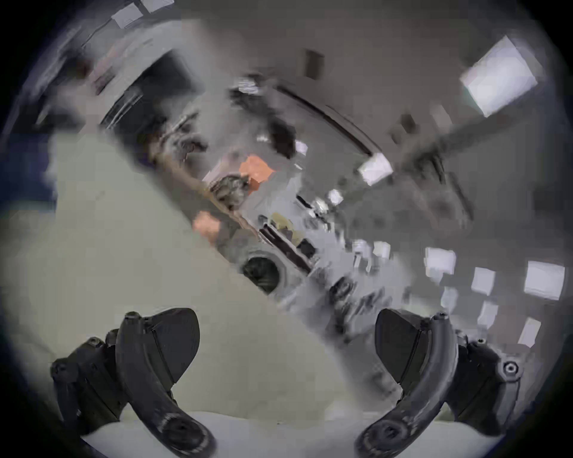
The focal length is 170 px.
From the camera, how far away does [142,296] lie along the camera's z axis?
10.19 inches

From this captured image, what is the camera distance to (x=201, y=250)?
684mm

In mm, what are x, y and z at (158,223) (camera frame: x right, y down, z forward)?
(-469, -21, 506)

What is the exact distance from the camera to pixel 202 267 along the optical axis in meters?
0.582

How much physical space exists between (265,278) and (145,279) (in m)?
1.191

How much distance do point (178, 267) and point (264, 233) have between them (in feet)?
3.220

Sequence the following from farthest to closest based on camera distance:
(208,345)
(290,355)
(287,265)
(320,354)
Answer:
(287,265) > (320,354) > (290,355) > (208,345)

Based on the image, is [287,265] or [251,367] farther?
[287,265]

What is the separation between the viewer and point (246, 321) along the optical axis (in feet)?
1.824

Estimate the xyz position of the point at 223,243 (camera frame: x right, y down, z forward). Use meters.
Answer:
(-0.557, 0.126, 1.424)

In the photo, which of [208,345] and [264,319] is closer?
[208,345]

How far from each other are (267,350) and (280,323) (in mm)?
309

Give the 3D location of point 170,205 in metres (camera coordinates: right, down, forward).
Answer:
(-0.566, -0.113, 0.699)

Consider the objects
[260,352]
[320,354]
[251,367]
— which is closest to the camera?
[251,367]

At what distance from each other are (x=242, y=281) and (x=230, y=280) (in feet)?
0.368

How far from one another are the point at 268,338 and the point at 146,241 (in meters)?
0.551

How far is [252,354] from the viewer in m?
0.423

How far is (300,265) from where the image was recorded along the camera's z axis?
4.692 feet

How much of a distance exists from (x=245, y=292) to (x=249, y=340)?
29.3cm

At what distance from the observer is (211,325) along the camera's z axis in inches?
15.36

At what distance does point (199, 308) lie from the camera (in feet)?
1.314

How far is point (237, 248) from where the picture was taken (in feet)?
4.676

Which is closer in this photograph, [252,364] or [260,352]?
[252,364]
